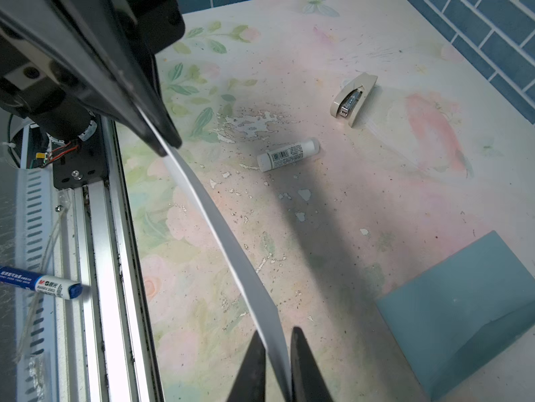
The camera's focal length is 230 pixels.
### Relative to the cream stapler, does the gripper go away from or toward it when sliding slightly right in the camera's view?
toward

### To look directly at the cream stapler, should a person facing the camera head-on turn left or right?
left

